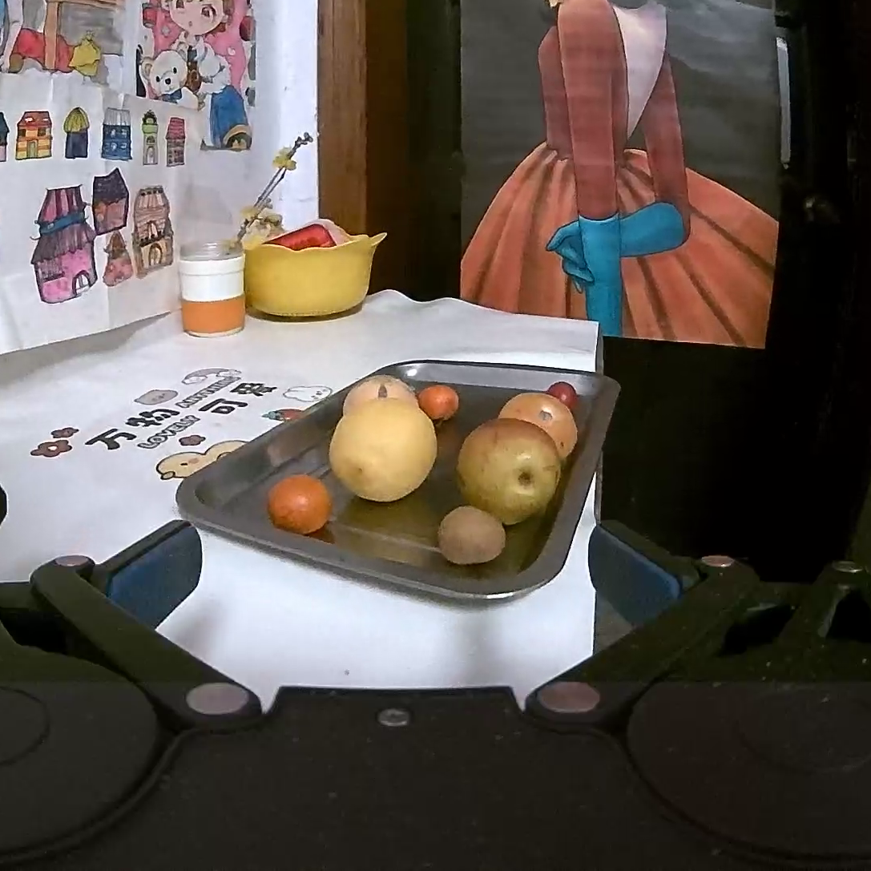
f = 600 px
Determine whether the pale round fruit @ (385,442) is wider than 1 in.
Yes.
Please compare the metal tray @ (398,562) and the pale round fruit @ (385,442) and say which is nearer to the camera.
metal tray
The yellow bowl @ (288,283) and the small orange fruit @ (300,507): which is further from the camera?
yellow bowl
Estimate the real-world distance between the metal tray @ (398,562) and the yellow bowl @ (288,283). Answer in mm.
548
